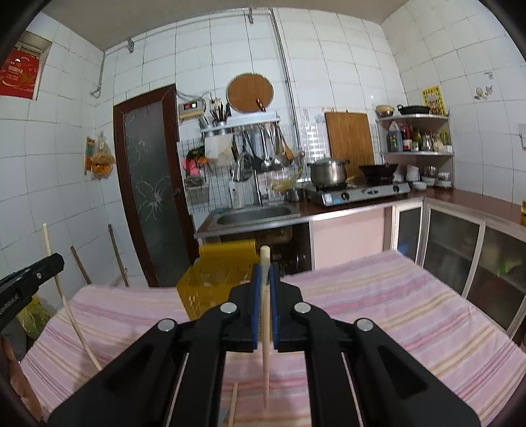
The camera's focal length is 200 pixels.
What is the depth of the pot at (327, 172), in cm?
127.2
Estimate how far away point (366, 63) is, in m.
1.391
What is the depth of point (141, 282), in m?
1.672
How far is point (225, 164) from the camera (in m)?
1.429
